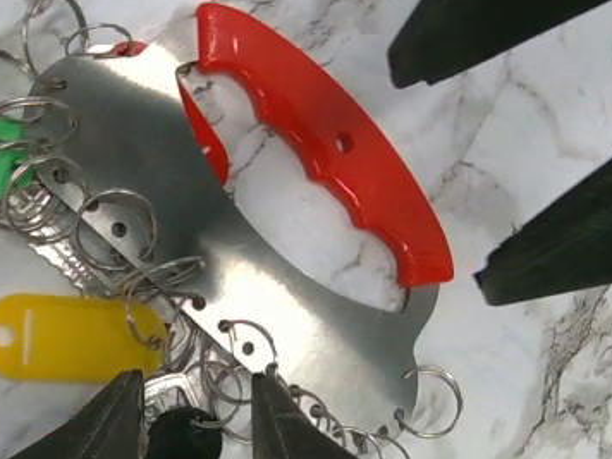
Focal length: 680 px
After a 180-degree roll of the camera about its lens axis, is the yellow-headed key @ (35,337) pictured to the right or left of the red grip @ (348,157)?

right

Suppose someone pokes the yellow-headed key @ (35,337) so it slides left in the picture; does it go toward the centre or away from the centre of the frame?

away from the centre

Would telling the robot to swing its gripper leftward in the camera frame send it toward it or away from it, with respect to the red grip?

away from it

